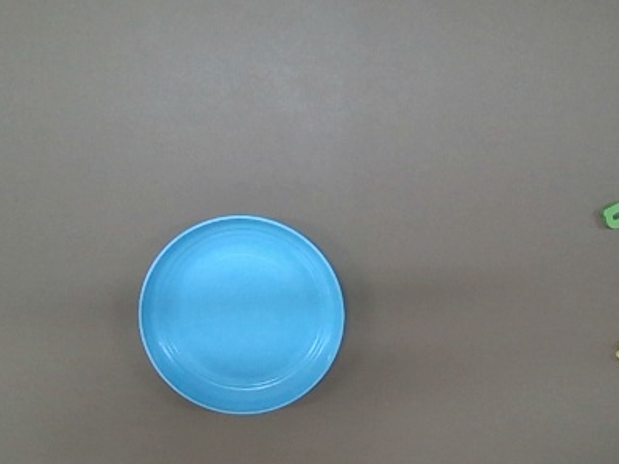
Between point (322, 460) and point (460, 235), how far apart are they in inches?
10.83

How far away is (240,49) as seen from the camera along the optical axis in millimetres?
580

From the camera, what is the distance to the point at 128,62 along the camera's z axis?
1.893 ft

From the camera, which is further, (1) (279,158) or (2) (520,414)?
(2) (520,414)

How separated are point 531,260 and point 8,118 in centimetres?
52.8

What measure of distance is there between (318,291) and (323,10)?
0.874 feet

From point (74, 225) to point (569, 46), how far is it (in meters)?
0.507

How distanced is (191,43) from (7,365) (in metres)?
0.370

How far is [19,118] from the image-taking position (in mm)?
579

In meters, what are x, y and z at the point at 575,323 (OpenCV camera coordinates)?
(0.275, 0.095, 0.626)

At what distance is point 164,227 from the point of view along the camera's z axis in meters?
0.597

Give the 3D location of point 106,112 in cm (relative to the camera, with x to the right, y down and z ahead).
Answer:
(-19.2, -11.3, 58.2)

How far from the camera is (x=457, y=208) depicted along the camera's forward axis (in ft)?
1.992

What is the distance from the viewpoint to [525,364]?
2.063ft

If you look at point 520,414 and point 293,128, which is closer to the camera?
point 293,128

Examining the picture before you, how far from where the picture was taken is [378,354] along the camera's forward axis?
24.45 inches

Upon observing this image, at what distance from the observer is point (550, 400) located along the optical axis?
2.082 ft

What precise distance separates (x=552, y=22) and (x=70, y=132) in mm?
469

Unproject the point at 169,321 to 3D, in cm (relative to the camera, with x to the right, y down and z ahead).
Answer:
(-13.9, 8.9, 60.0)

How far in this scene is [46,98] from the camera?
1.895 ft
